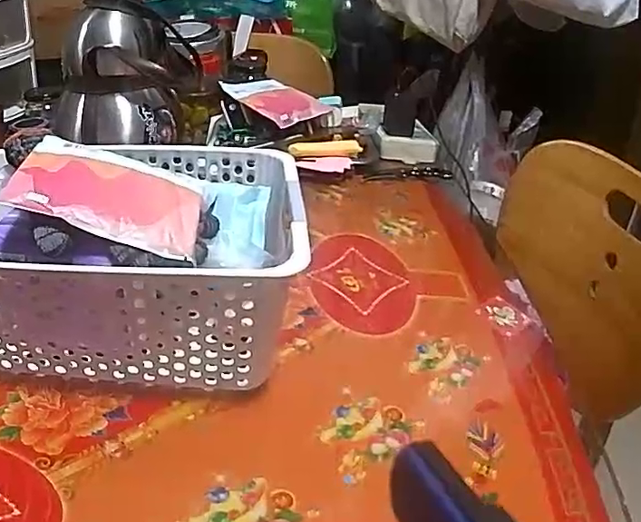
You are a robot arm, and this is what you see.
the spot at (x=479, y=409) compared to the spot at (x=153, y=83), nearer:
the spot at (x=479, y=409)
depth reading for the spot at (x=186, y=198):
41.1 centimetres
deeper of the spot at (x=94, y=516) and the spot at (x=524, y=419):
the spot at (x=524, y=419)
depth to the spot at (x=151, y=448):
35.5 centimetres
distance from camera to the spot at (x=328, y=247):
60.6 centimetres
